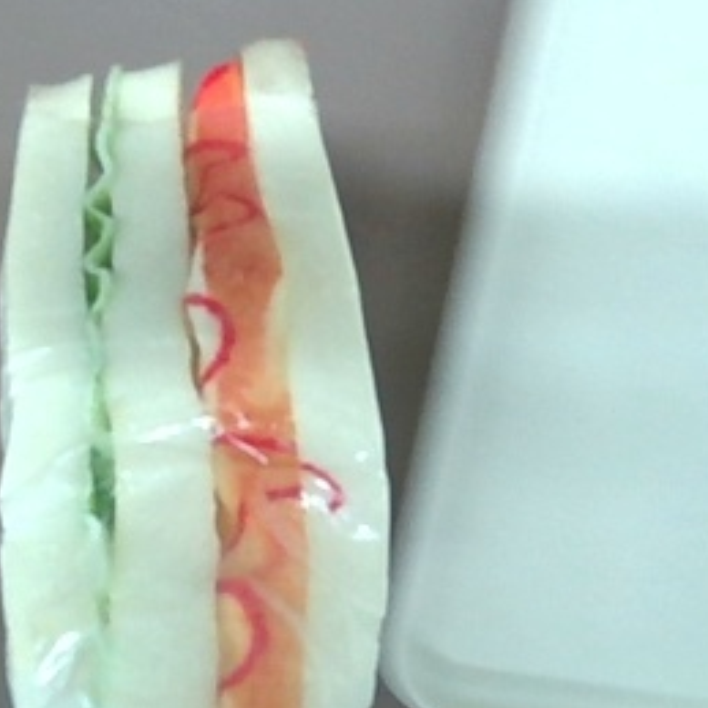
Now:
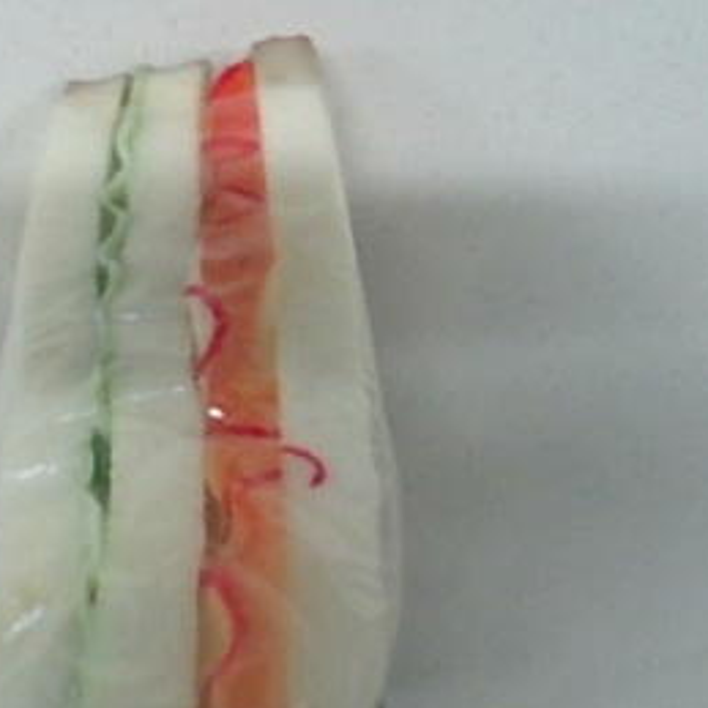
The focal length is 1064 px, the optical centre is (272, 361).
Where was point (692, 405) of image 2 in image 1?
out of view
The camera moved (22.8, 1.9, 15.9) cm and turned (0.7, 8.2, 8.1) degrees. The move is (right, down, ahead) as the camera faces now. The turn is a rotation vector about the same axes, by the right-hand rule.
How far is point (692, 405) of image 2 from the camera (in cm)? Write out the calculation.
Match in image 1: out of view, so can't triangulate
Estimated depth ~ 23.0 cm
